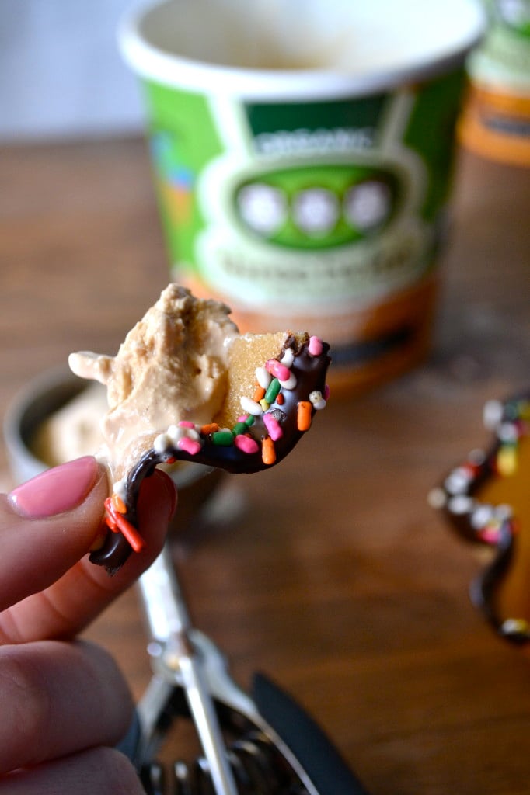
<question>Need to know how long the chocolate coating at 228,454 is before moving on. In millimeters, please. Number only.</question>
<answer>44</answer>
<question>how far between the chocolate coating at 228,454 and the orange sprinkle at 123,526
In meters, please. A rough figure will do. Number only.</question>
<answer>0.02</answer>
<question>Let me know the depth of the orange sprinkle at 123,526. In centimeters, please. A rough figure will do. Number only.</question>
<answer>17</answer>
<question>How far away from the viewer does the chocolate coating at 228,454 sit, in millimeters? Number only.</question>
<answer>166</answer>
